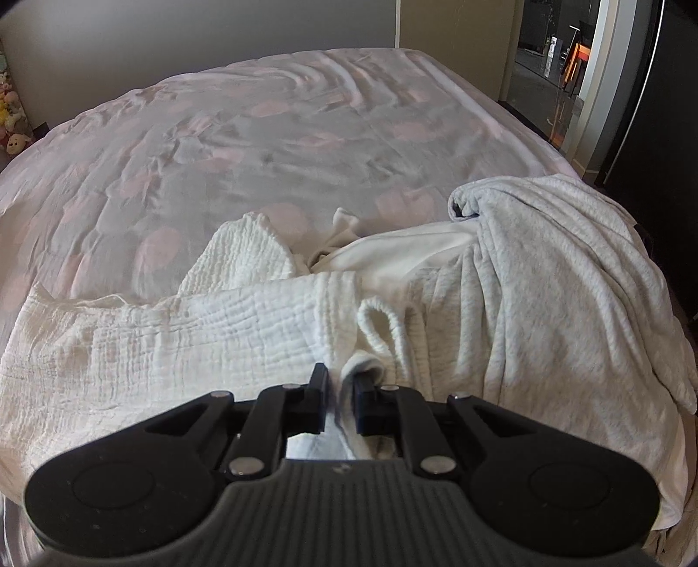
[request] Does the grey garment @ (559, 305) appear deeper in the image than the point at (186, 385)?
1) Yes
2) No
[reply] 2
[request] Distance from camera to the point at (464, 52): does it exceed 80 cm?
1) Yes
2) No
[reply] 1
